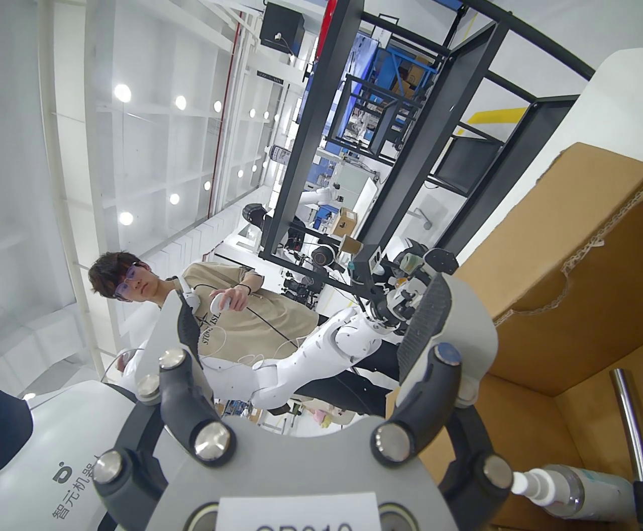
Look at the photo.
Estimate the camera's range to the white nozzle @ <540, 487>. (in inches) No need to be exact.
6 in.
In this picture, how far from the camera is the spot at pixel <577, 411> (inches)? No need to be exact.
10 in.
Which sits closer to the camera, the spot at pixel <242, 334> or the spot at pixel <485, 406>, in this frame?
The spot at pixel <485, 406>.
Compare the spot at pixel <101, 447> with the spot at pixel <516, 174>: which one is closer to the camera?
The spot at pixel <101, 447>.
Tell me the depth offset from the spot at pixel <511, 509> to the spot at pixel <90, 499>. (in inches) No need to be exact.
3 in.
Measure the straight-line distance from the spot at pixel <516, 174> to the white nozzle @ <540, 487>. (in inches) No need to be exact.
36 in.
Could you work out the distance between the spot at pixel <101, 447> and the spot at pixel <577, 411> (inches)? No need to be exact.
22 in.
Give an estimate of the distance between the spot at pixel <511, 509> and the spot at pixel <90, 499>. (in inches) No need to be exact.
17 in.
